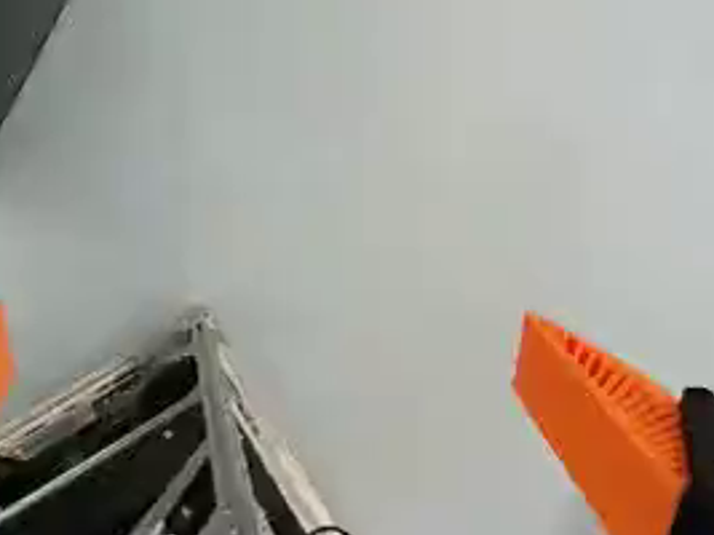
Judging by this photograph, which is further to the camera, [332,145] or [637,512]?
[332,145]

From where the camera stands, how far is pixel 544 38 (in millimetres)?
945

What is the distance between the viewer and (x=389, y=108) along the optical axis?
0.900 meters

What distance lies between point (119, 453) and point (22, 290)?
0.352 meters

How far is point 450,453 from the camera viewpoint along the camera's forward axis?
41.03 inches

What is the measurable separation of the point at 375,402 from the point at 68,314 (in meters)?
0.460

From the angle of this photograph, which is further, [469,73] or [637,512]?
[469,73]

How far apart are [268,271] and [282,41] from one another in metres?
0.320

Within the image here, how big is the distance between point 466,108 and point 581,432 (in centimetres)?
82.4

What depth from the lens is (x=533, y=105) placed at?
0.962 m

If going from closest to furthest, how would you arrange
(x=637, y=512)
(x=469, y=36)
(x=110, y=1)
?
1. (x=637, y=512)
2. (x=110, y=1)
3. (x=469, y=36)

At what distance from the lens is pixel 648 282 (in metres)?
1.077

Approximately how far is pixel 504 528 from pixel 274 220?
2.025 feet

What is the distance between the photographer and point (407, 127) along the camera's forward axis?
2.998 feet

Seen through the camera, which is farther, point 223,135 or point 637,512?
point 223,135

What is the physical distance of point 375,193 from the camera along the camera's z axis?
0.921m

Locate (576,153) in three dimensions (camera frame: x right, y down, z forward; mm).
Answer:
(324, -175, 997)

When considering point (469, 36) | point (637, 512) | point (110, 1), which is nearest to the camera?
point (637, 512)

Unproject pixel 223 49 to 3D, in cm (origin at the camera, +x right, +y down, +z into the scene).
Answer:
(-18.0, -29.4, 81.7)

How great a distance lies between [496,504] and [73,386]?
673 mm

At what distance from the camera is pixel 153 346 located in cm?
80.6

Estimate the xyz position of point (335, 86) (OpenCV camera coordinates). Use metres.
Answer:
(-0.031, -0.252, 0.872)

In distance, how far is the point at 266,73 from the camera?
840 millimetres
